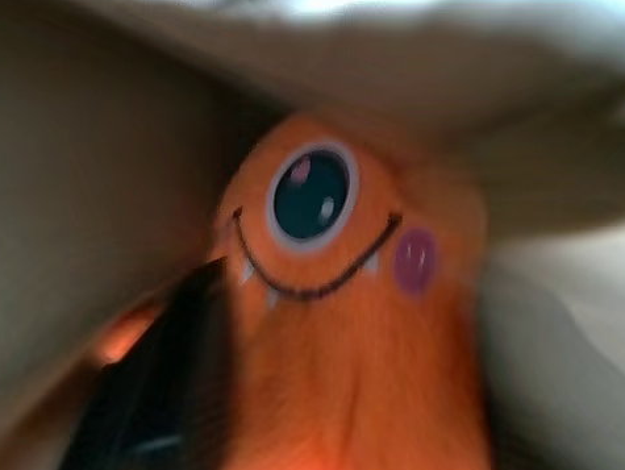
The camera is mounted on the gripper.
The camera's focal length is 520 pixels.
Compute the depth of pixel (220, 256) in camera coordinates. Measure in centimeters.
I'd estimate 9.3cm.
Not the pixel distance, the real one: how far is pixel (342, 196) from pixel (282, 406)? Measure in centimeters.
approx 3.5cm
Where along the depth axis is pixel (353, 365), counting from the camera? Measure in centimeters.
Estimated at 8.2cm.
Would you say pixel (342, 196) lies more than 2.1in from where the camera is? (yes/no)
yes
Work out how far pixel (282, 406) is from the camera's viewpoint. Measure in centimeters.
Looks like 8.1cm.
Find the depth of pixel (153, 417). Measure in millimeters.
The depth is 68mm.
